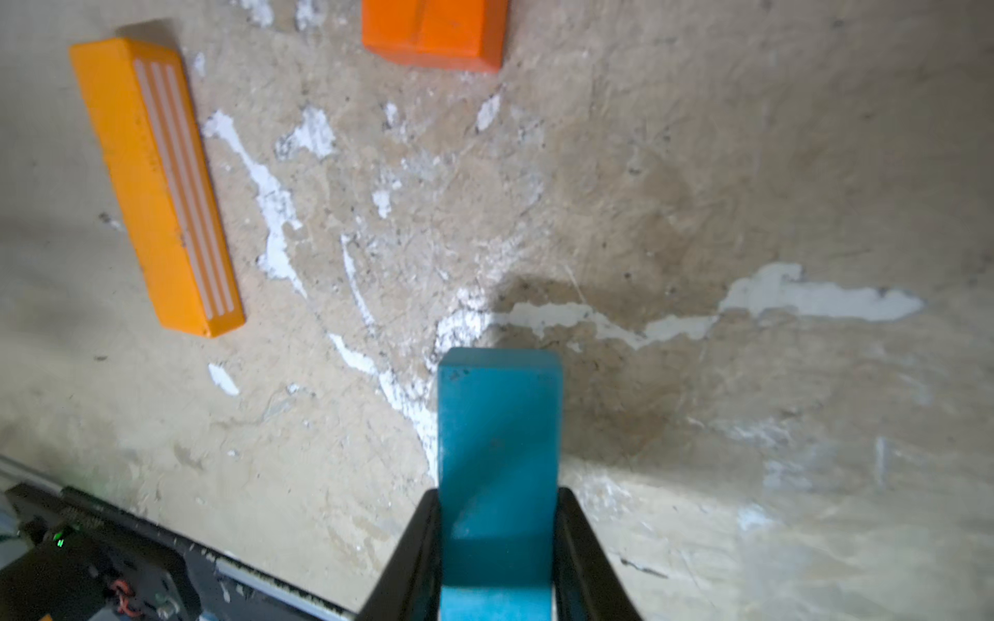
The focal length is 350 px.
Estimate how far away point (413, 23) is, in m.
0.072
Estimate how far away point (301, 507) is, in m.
0.172
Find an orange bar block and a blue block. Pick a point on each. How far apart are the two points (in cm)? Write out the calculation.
Orange bar block: pixel (132, 80), depth ≈ 10.0 cm
Blue block: pixel (498, 386), depth ≈ 8.1 cm
Offset in the image plane ≈ 13.0 cm
Depth offset = 10.0 - 8.1 = 1.9 cm
Distance = √(offset in the image plane² + depth offset²) = √(13.0² + 1.9²) = 13.1 cm
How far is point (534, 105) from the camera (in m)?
0.083
